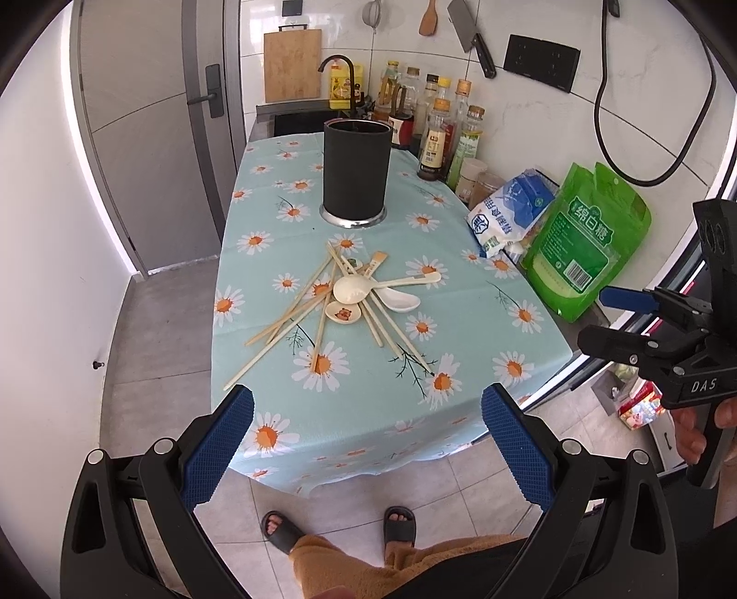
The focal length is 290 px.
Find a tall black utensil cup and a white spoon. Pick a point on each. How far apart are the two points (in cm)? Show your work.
Tall black utensil cup: at (357, 146), depth ≈ 35.9 cm
White spoon: at (339, 313), depth ≈ 34.8 cm
Difference in the image plane ≈ 23.6 cm
Depth difference = 35.9 - 34.8 = 1.1 cm
Distance = √(difference in the image plane² + depth difference²) = √(23.6² + 1.1²) = 23.6 cm
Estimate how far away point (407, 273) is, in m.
0.406
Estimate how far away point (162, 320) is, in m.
1.314
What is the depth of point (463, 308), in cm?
37.1
